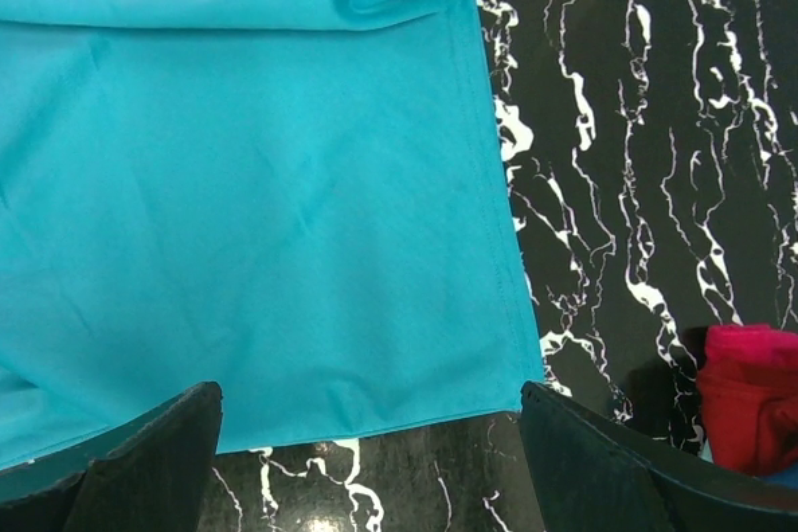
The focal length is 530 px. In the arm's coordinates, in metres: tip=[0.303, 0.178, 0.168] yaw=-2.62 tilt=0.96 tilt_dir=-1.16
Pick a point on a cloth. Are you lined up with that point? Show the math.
Cloth: at (238, 194)
Spot straight below the gripper: (331, 385)
Offset right in the picture ≈ -0.052 m
Offset up in the picture ≈ 0.110 m
Picture right, in the arm's axes = (cos(yaw), sin(yaw)) = (cos(-2.62), sin(-2.62)) = (-0.867, -0.498)
Picture up, in the arm's axes = (-sin(yaw), cos(yaw)) = (0.498, -0.867)
Move = offset right × picture right + offset up × picture up = -0.052 × (-0.867, -0.498) + 0.110 × (0.498, -0.867) = (0.100, -0.069) m
Goal = tip + move = (0.303, 0.178) + (0.100, -0.069) = (0.403, 0.109) m
Distance to move = √(0.100² + (-0.069)²) = 0.121 m
Lined up (within 0.02 m)? 0.121 ≥ 0.02, so no
